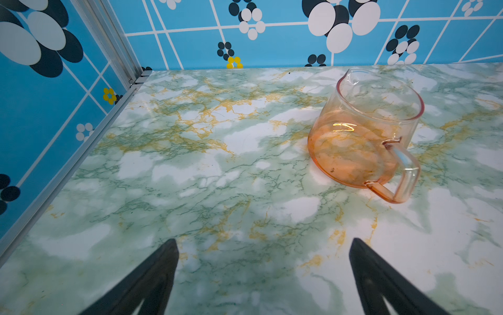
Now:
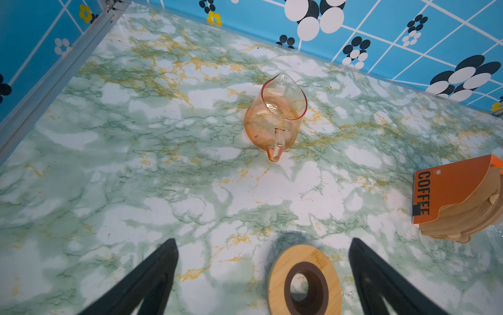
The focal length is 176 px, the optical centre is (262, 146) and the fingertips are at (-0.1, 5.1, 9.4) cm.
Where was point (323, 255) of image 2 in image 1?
out of view
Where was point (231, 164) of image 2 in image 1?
[314, 225]
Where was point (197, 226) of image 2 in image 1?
out of view
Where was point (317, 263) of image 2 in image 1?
out of view
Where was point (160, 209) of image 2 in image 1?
out of view
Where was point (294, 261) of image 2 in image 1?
out of view
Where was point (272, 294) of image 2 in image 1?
out of view
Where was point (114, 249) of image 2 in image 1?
out of view
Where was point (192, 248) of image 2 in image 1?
out of view
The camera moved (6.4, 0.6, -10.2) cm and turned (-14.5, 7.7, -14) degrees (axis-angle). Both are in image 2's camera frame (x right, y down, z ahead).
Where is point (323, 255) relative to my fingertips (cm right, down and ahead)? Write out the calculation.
In image 1: out of view, so can't triangulate
Depth ~ 24.5 cm
Right of the camera ~ 8.4 cm
Down from the camera ~ 14.2 cm
Offset = (right, down, depth) - fingertips = (8.4, 14.2, 24.5) - (-0.1, 5.1, 9.4) = (8.5, 9.1, 15.1) cm
Between the fingers? no
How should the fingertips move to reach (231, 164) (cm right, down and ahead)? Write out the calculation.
In image 1: (314, 225)
Lens distortion: small
With the camera's turn undone = (314, 225) rotated by (14.5, -7.7, 14) degrees = (273, 181)
Parallax in x = 273 - 231 = 42 px
Pixels from centre = 273 - 262 = 11 px
Depth = (focal length * move right - pixels from centre * move ahead) / parallax = (176 * 6.4 - 11 * (-10.2)) / 42 = (1126.4 - (-112.2)) / 42 = 1238.6 / 42 = 29.5 cm
Right of the camera ~ -5.1 cm
Down from the camera ~ 2.9 cm
Offset = (right, down, depth) - fingertips = (-5.1, 2.9, 29.5) - (-0.1, 5.1, 9.4) = (-5.0, -2.2, 20.1) cm
Between the fingers? no
